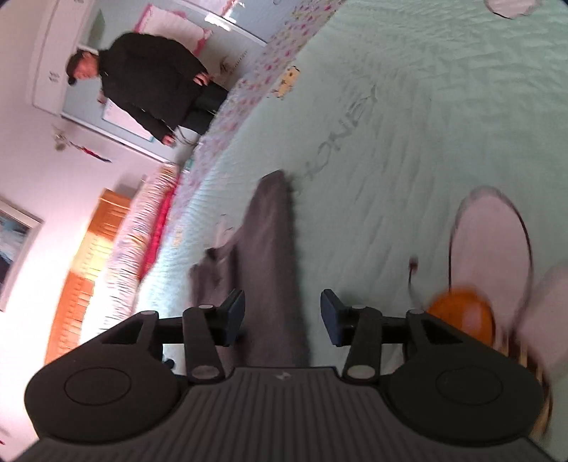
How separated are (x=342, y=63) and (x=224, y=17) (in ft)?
6.339

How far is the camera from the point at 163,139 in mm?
1365

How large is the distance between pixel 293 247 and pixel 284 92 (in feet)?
1.084

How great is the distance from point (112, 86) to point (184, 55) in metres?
0.465

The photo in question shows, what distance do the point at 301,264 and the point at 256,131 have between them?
1.122 feet

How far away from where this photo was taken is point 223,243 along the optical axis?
37.0 cm

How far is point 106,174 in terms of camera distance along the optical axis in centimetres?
190.9

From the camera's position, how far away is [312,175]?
0.234 meters

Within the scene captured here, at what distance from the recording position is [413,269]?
117mm

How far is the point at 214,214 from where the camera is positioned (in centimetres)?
47.6

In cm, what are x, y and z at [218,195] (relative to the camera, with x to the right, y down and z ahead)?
(-13.0, -7.1, 50.3)

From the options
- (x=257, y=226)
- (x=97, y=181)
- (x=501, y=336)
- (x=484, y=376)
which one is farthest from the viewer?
(x=97, y=181)

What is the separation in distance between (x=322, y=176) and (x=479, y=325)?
0.557 ft

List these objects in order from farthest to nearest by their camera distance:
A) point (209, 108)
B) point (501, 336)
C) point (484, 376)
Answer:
1. point (209, 108)
2. point (501, 336)
3. point (484, 376)

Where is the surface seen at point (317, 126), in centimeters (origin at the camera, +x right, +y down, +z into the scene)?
(3.3, -11.0, 26.3)

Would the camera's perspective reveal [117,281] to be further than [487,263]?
Yes

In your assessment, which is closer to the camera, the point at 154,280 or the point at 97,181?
the point at 154,280

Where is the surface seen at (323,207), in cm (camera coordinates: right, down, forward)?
(2.9, -1.9, 20.1)

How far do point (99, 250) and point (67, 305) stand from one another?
0.433 metres

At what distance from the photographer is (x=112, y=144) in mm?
2093

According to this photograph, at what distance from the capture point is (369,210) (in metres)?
0.159

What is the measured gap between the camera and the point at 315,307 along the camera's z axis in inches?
6.49

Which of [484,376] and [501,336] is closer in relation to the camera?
[484,376]
